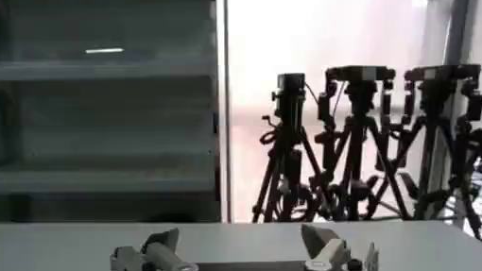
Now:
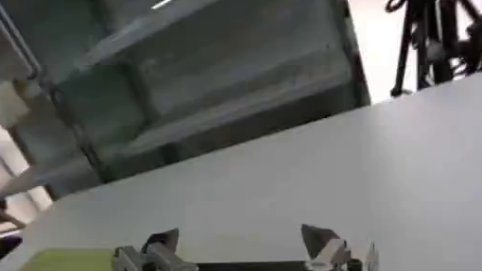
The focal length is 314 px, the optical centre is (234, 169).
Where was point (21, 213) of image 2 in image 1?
out of view
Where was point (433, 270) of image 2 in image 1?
out of view
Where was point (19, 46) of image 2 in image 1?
out of view
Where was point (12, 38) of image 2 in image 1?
out of view
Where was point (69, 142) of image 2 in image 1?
out of view
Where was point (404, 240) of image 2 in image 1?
out of view
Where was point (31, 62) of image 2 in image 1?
out of view
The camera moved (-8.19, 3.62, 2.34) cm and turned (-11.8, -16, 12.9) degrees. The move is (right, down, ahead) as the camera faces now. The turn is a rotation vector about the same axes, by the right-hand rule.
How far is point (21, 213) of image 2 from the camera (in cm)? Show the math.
In image 1: out of view, so can't triangulate
Depth ~ 231.2 cm
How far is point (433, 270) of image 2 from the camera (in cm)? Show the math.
In image 1: out of view, so can't triangulate
Depth ~ 23.7 cm
